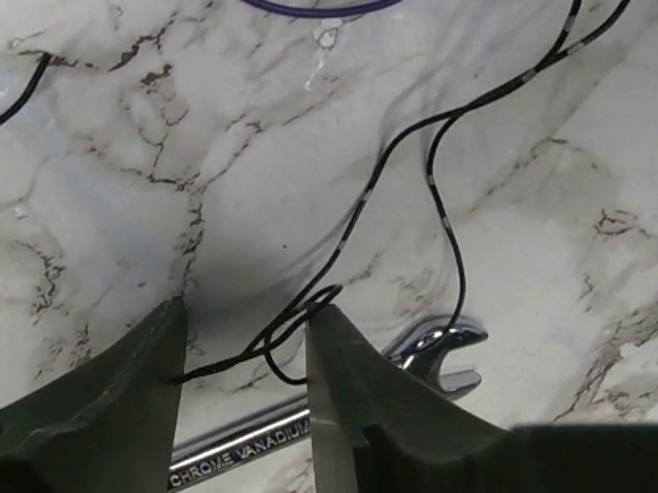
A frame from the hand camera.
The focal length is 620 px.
- Can you estimate how far the point at <134, 251> is from the point at <24, 315> (centimeters)? A rough figure will do.
- 3 centimeters
- distance camera the point at <24, 315>
Answer in centimeters. A rough figure will do.
- 14 centimeters
- Could you estimate how far the point at <79, 208> is from the camera (centimeters)? A rough figure will do.
- 13 centimeters
